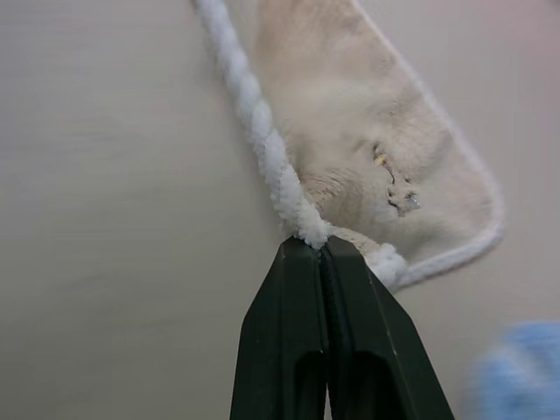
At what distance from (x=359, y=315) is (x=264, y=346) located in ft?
0.06

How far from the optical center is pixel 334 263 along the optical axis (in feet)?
0.24

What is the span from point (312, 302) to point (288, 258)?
15mm

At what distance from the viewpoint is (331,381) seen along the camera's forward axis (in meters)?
0.06

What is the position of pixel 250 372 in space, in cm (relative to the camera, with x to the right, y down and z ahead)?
(-0.4, 2.7, 5.8)

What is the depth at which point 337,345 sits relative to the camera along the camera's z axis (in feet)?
0.20

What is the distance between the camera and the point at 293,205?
9.0 cm

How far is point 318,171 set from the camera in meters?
0.12

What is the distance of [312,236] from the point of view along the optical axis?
0.08 m

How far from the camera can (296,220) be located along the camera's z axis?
88 millimetres

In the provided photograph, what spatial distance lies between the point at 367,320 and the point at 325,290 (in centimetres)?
1.2

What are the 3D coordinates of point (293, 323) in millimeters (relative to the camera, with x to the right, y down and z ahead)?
(3, 20, 61)

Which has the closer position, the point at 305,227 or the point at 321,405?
the point at 321,405

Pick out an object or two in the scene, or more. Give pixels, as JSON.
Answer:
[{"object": "towel", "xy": [367, 149]}]

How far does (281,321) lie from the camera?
62mm
